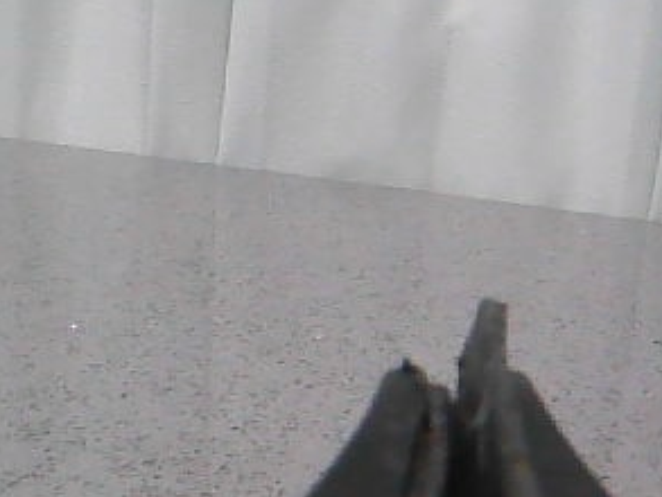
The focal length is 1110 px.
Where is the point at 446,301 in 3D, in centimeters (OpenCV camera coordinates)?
(5.9, 2.7, 56.9)

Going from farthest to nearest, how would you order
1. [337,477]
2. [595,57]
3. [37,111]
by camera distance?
[37,111] > [595,57] > [337,477]

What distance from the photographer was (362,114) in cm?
80.6

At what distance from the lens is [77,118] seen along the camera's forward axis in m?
0.850

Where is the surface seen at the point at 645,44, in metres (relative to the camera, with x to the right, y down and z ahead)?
(0.217, -0.142, 0.746)

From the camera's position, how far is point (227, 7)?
2.622ft

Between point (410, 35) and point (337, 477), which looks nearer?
point (337, 477)

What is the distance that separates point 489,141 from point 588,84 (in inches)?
3.26

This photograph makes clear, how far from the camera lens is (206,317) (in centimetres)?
52.4

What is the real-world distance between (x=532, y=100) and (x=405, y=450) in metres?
0.703

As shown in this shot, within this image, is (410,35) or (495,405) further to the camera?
(410,35)

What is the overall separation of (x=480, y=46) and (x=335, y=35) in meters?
0.104

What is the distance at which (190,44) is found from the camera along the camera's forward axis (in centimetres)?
81.3

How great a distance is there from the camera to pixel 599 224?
750mm

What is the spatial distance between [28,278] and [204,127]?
11.64 inches

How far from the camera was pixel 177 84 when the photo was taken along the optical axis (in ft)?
2.708

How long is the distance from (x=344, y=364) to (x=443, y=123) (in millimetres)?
357

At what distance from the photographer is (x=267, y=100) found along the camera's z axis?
815mm

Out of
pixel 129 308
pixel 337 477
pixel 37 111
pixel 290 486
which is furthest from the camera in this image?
pixel 37 111

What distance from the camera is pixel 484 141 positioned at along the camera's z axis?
2.615 feet

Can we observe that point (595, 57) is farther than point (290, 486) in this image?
Yes

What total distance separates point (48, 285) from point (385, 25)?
1.099 ft

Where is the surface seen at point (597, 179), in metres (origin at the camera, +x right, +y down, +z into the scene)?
(0.193, -0.050, 0.786)
